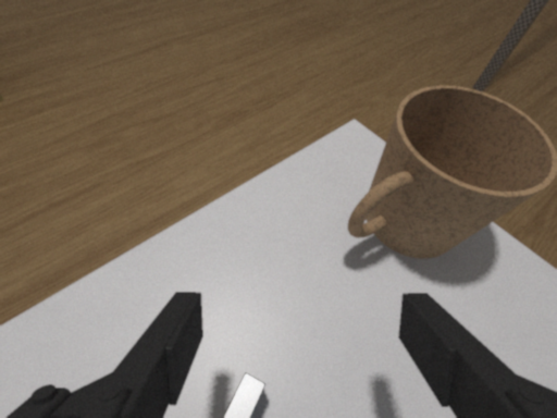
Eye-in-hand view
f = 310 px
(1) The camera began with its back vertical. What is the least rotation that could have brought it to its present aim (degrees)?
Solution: 56
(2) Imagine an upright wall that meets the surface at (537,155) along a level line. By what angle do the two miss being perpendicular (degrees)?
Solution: 86
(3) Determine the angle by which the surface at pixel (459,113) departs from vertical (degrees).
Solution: 5
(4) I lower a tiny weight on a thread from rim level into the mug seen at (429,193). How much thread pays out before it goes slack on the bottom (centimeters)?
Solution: 9.3
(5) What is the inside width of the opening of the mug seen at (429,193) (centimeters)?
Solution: 9.1
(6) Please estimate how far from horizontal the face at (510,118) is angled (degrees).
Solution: 85
